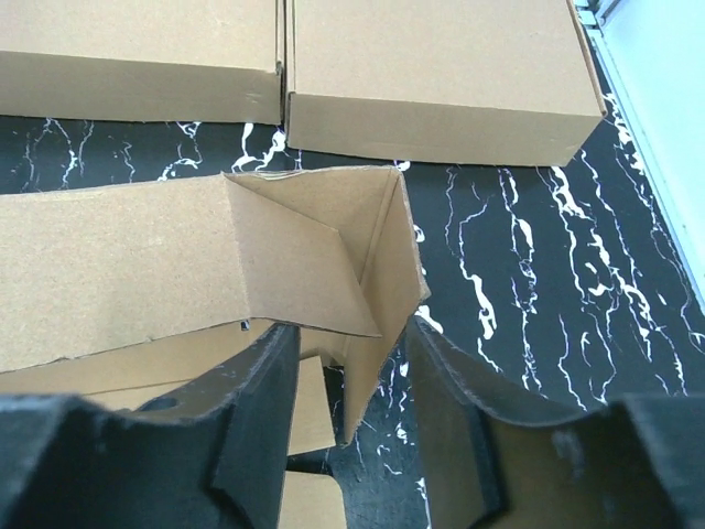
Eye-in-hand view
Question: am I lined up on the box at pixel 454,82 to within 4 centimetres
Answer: no

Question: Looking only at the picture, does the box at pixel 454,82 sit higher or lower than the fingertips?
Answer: higher

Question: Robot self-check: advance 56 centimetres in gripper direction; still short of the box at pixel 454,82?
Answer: no

